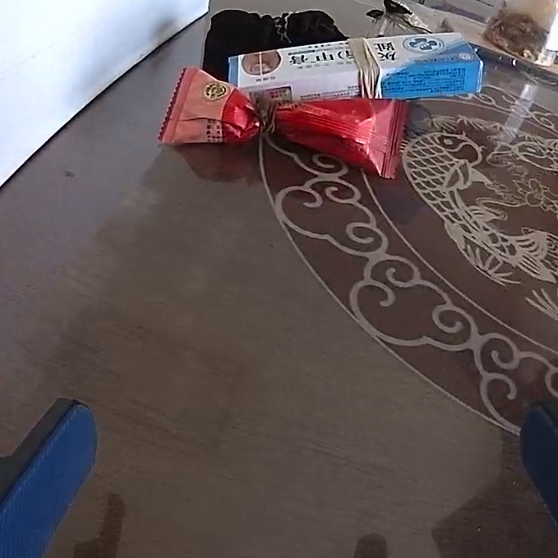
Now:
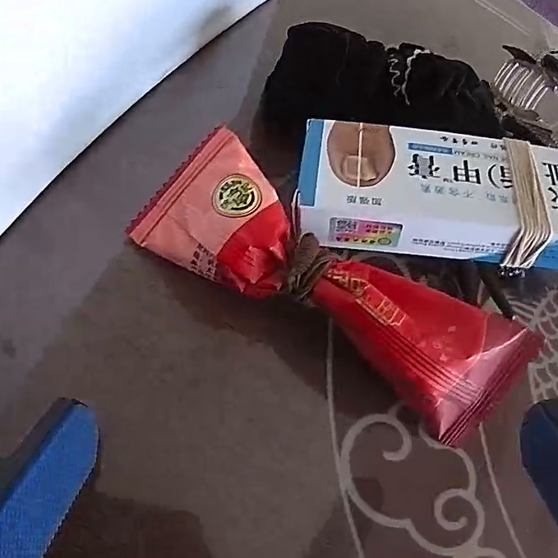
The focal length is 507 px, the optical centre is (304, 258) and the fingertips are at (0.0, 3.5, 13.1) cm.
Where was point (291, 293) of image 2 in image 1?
[265, 126]
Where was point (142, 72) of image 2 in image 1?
[126, 55]
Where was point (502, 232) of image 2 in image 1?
[351, 76]
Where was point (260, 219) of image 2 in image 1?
[234, 95]
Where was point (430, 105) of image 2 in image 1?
[301, 36]
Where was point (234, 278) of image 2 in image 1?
[233, 129]
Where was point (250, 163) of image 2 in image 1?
[213, 78]
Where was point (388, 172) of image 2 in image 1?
[277, 66]
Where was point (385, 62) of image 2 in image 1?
[272, 23]
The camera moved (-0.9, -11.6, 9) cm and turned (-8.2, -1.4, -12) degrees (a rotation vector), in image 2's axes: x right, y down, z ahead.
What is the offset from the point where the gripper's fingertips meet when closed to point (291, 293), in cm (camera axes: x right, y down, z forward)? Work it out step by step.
Same point in image 1: (265, 126)
Lens distortion: small
With the camera's turn undone = (265, 126) rotated by (8.2, 1.4, 12) degrees = (313, 41)
Shift in y = 41 − 293 = -252 px
Pixels from centre = 41 − 258 = -217 px
Depth = (focal length × move down − pixels from centre × move ahead) / shift = (507 × (-11.6) − (-217) × 9) / (-252) = (-5881.2 − (-1953)) / (-252) = -3928.2 / (-252) = 15.6 cm
Right of the camera = (x − centre x) × depth / focal length = (291 − 304) × 15.6 / 507 = -0.4 cm
Down from the camera = (y − centre y) × depth / focal length = (293 − 258) × 15.6 / 507 = 1.1 cm
From the fingertips = (right, down, depth) − fingertips = (-0.4, 1.1, 15.6) − (0.0, 3.5, 13.1) = (-0.4, -2.4, 2.5) cm
Is that point where the fingertips would close? no
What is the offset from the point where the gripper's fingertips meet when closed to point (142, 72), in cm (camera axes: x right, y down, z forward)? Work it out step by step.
Same point in image 1: (126, 55)
Lens distortion: too large to triangulate
Estimated depth ≈ 16.9 cm
Right of the camera ≈ -5.9 cm
Down from the camera ≈ -6.8 cm
From the fingertips = (right, down, depth) − fingertips = (-5.9, -6.8, 16.9) − (0.0, 3.5, 13.1) = (-5.9, -10.3, 3.8) cm
Is that point where the fingertips would close? no
